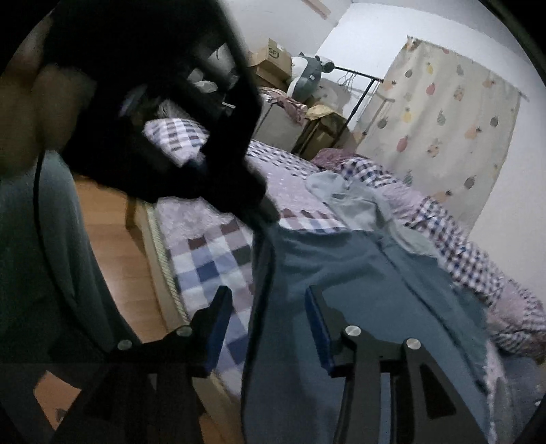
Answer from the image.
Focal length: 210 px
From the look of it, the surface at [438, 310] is 32 cm from the camera.
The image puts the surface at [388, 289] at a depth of 27 cm.
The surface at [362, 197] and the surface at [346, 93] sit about 153 cm from each other.
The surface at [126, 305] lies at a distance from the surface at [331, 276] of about 65 cm.
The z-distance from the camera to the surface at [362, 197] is 64 cm.
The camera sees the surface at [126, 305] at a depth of 55 cm.
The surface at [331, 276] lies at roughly 24 cm from the camera.
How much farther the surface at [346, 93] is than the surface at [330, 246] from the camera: 121 cm.
